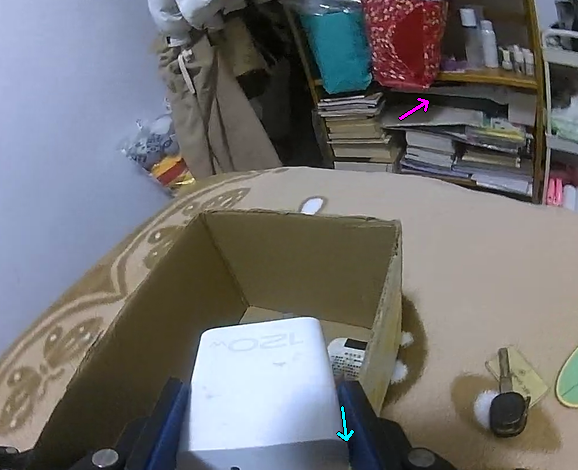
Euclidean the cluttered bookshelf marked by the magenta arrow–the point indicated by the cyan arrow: 106.8 cm
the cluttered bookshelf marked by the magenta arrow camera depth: 96.2 cm
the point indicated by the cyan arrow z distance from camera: 8.2 cm
